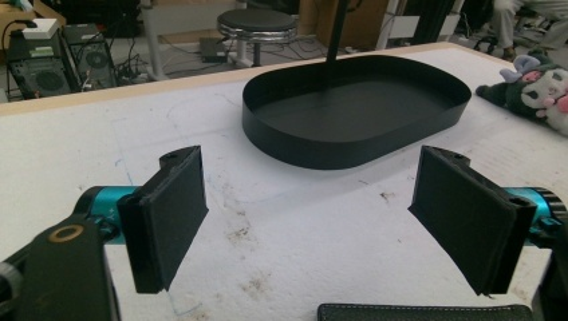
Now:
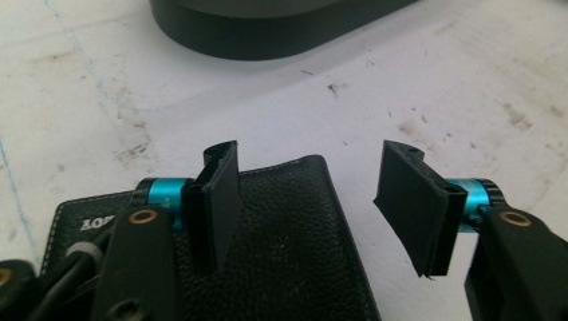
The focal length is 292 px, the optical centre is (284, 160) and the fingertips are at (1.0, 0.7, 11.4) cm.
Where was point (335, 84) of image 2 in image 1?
[386, 193]
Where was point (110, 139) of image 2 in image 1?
[220, 222]
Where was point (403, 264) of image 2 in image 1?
out of view
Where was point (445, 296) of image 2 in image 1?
out of view
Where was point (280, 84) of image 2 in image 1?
[343, 190]
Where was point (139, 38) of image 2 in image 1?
[235, 146]
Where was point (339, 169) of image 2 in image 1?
[397, 261]
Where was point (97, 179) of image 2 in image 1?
[214, 253]
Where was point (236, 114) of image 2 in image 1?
[312, 210]
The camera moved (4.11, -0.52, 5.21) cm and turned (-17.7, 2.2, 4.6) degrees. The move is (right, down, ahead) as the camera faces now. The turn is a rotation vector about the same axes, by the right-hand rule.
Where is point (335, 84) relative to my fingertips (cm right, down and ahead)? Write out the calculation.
Same point in image 1: (386, 193)
Lens distortion: small
Without the rotation = (386, 193) rotated by (17.7, -2.2, -4.6) degrees = (374, 94)
Parallax in x = 374 − 335 = 39 px
Pixels from centre = 374 − 284 = 90 px
Depth = (focal length × move right − pixels from centre × move ahead) ÷ parallax = (292 × 4.11 − 90 × 5.21) ÷ 39 = (1200.12 − 468.9) ÷ 39 = 731.22 ÷ 39 = 18.7 cm
Right of the camera = (x − centre x) × depth ÷ focal length = (335 − 284) × 18.7 ÷ 292 = 3.3 cm
Down from the camera = (y − centre y) × depth ÷ focal length = (84 − 160) × 18.7 ÷ 292 = -4.9 cm
Offset = (right, down, depth) − fingertips = (3.3, -4.9, 18.7) − (1.0, 0.7, 11.4) = (2.3, -5.6, 7.3) cm
Would the fingertips close on that exact spot? no
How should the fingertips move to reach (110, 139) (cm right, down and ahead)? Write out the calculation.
Same point in image 1: (220, 222)
Lens distortion: small
Without the rotation = (220, 222) rotated by (17.7, -2.2, -4.6) degrees = (211, 136)
Parallax in x = 211 − 110 = 101 px
Pixels from centre = 211 − 284 = -73 px
Depth = (focal length × move right − pixels from centre × move ahead) ÷ parallax = (292 × 4.11 − (-73) × 5.21) ÷ 101 = (1200.12 − (-380.33)) ÷ 101 = 1580.45 ÷ 101 = 15.6 cm
Right of the camera = (x − centre x) × depth ÷ focal length = (110 − 284) × 15.6 ÷ 292 = -9.3 cm
Down from the camera = (y − centre y) × depth ÷ focal length = (139 − 160) × 15.6 ÷ 292 = -1.1 cm
Offset = (right, down, depth) − fingertips = (-9.3, -1.1, 15.6) − (1.0, 0.7, 11.4) = (-10.3, -1.8, 4.2) cm
Would the fingertips close on that exact spot? no
